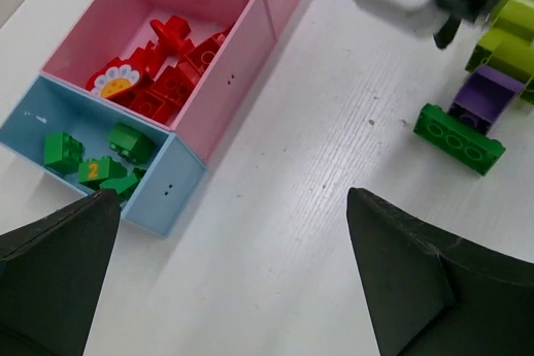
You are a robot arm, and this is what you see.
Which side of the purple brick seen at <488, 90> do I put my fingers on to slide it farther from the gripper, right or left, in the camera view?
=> Left.
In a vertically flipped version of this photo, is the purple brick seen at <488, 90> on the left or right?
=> Right.
